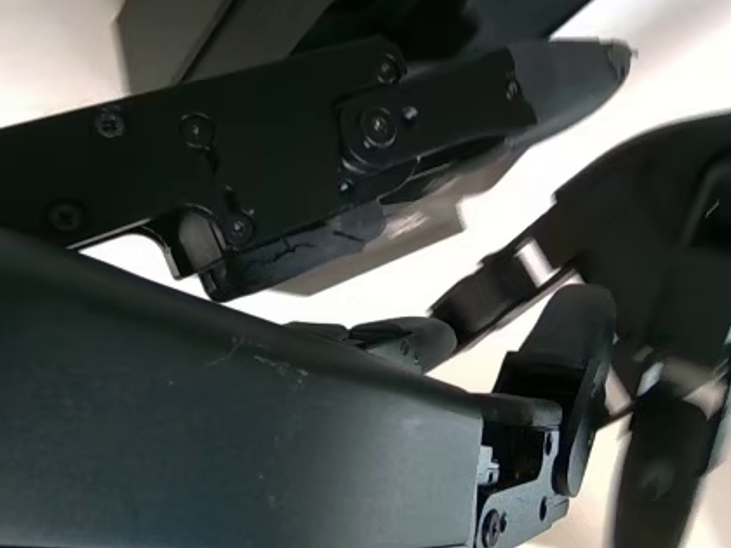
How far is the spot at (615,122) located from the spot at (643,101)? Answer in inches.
0.8
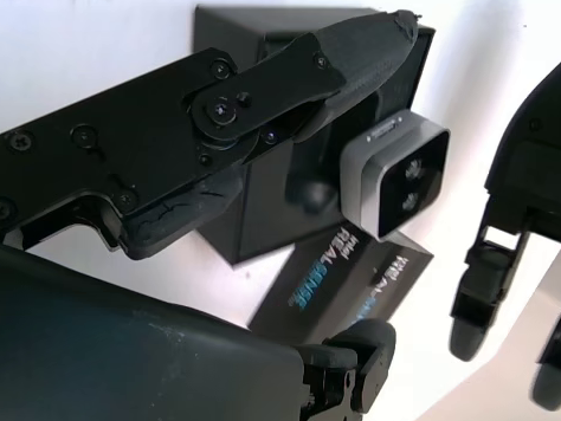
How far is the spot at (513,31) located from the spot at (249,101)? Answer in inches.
10.3
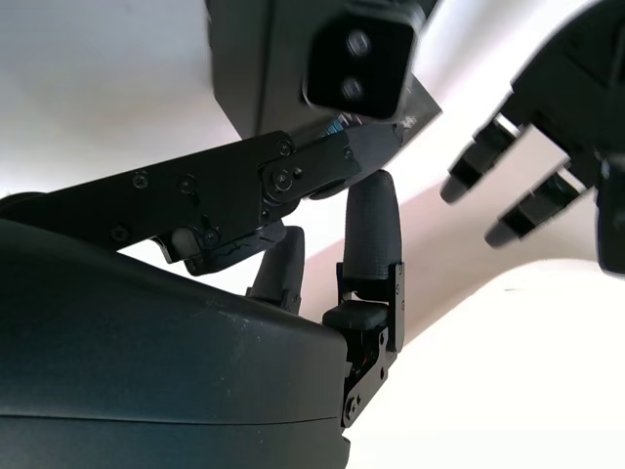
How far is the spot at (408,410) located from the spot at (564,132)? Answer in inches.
31.2
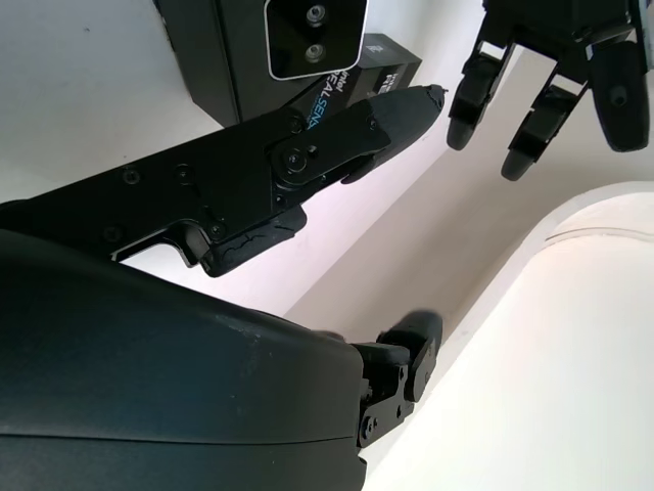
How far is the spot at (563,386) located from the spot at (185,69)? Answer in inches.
37.9
